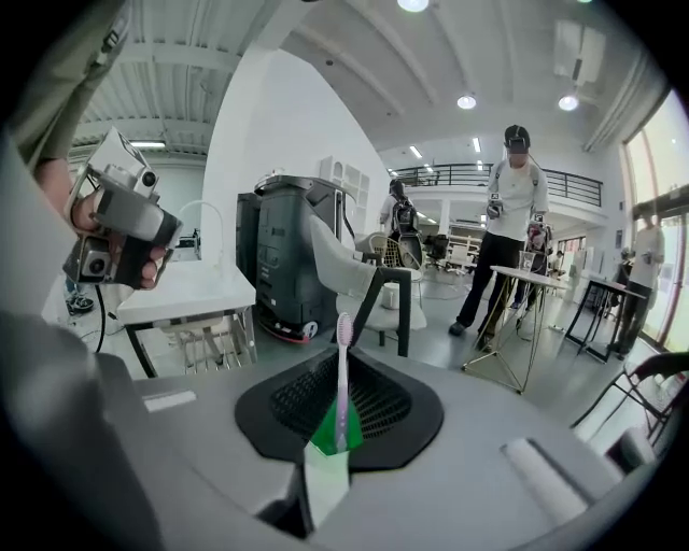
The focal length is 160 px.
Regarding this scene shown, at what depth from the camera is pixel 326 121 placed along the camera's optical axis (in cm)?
213.6

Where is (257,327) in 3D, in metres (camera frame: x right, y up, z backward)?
(-0.633, -0.414, -1.079)

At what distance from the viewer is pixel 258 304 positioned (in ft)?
3.644

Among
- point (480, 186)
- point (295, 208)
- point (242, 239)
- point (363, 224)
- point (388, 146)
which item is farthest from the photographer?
point (388, 146)

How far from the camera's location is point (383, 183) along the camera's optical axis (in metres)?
3.555

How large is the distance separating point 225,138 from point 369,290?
1309 millimetres

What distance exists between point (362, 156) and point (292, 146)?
5.212 feet

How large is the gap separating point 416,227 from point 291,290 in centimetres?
150.5

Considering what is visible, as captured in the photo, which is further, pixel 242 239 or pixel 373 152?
pixel 373 152

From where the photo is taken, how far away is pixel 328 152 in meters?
2.315

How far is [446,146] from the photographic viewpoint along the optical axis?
438.6cm

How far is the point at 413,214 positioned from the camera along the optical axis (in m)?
1.733

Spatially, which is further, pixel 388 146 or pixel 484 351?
pixel 388 146

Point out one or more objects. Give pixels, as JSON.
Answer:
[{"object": "toothbrush", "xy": [341, 367]}]

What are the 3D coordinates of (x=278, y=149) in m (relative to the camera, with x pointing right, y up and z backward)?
(-0.852, 1.572, -1.733)

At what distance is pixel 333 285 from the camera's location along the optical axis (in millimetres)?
569

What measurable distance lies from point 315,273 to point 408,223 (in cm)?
128.8

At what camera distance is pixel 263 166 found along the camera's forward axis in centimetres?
165.7
